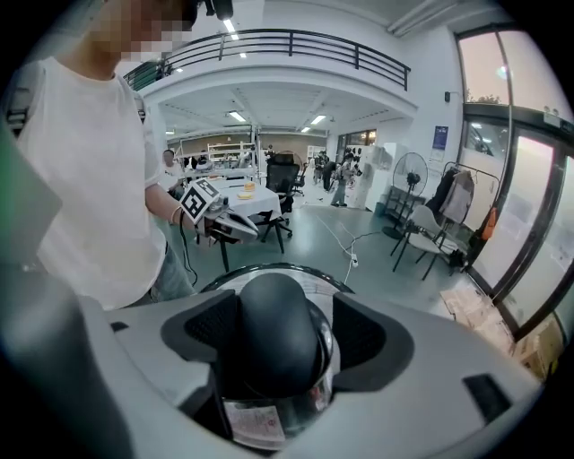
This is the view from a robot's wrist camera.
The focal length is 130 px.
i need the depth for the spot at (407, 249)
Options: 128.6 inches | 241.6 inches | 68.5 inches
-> 68.5 inches
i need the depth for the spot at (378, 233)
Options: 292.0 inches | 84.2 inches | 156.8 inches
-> 84.2 inches
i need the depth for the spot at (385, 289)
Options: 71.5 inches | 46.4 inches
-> 46.4 inches
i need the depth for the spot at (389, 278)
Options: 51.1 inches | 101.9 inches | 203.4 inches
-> 51.1 inches
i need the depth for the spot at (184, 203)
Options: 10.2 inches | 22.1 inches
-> 10.2 inches
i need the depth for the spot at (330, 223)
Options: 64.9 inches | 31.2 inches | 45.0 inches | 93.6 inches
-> 93.6 inches
